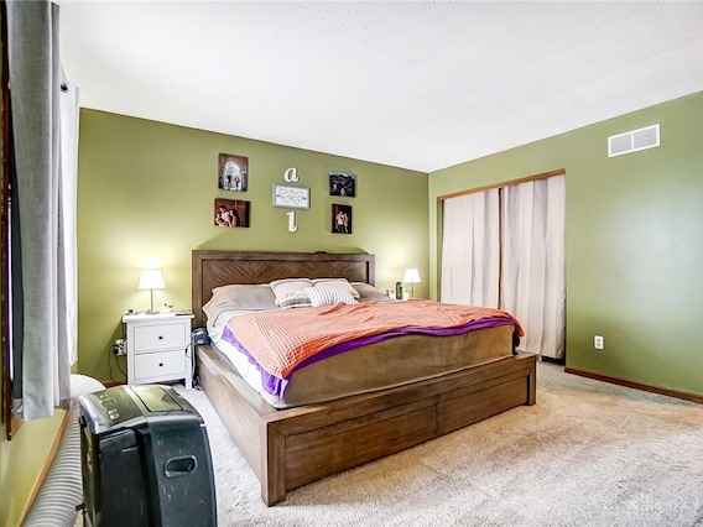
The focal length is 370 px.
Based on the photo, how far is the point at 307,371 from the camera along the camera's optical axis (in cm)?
186

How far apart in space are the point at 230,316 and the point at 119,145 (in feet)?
6.19

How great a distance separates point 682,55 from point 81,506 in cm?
404

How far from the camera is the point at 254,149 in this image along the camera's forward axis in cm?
403

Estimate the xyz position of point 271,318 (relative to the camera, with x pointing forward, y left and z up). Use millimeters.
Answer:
(2599, 552, -387)

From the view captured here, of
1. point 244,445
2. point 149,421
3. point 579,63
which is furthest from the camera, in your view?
point 579,63

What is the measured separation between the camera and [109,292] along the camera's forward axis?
10.9 feet

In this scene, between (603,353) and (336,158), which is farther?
(336,158)

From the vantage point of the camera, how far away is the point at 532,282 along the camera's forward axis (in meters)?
4.20

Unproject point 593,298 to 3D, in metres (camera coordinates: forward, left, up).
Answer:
(3.44, -2.35, -0.34)

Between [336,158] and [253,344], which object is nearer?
[253,344]

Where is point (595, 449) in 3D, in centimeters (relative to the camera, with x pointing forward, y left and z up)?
(208, -144, -109)

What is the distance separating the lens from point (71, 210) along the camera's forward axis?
2438 millimetres

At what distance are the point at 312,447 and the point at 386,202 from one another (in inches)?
145

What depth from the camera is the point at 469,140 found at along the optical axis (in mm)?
3955

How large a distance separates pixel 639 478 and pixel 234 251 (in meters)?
3.59

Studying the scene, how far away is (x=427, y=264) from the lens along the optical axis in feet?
17.7

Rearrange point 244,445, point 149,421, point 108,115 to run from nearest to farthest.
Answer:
point 149,421
point 244,445
point 108,115

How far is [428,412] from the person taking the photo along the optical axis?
220 cm

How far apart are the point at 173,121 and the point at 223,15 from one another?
6.08 feet

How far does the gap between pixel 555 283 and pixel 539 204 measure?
0.93 meters

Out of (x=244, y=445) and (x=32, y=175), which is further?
(x=244, y=445)

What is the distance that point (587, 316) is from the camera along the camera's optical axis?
11.4 feet
